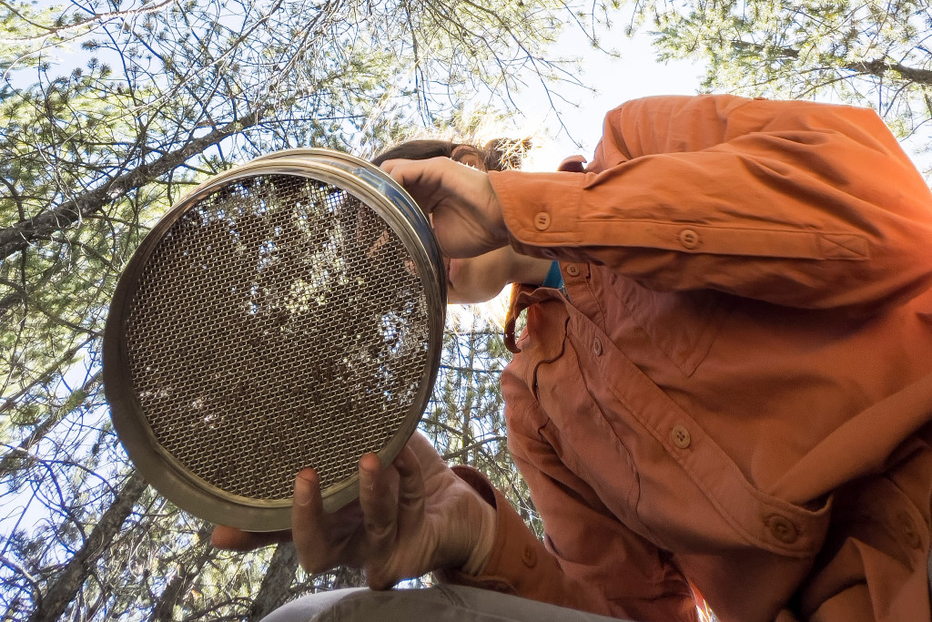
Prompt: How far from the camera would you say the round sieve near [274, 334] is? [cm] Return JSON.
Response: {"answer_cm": 44.2}

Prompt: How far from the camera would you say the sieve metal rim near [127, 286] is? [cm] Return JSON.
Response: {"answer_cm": 45.2}

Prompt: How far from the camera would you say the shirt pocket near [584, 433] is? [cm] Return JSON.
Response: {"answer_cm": 64.9}

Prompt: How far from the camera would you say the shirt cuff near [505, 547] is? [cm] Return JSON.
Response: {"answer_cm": 61.0}

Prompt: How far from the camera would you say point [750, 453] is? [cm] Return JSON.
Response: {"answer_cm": 53.1}

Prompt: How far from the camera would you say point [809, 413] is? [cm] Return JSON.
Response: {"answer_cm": 51.7}

